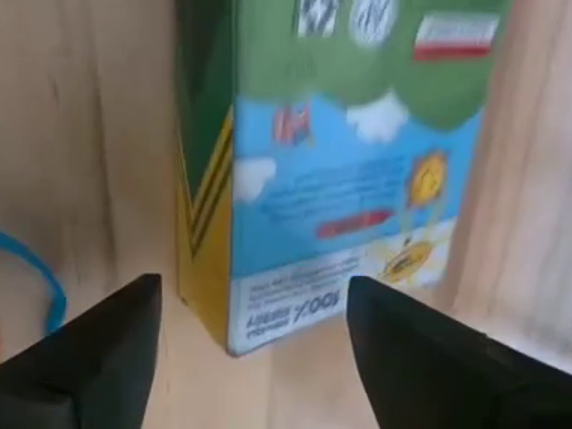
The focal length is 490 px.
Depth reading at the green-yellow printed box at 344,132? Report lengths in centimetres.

10.2 cm

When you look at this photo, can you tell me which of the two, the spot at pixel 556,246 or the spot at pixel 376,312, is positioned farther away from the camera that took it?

the spot at pixel 556,246

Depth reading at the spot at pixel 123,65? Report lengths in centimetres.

9.8 cm

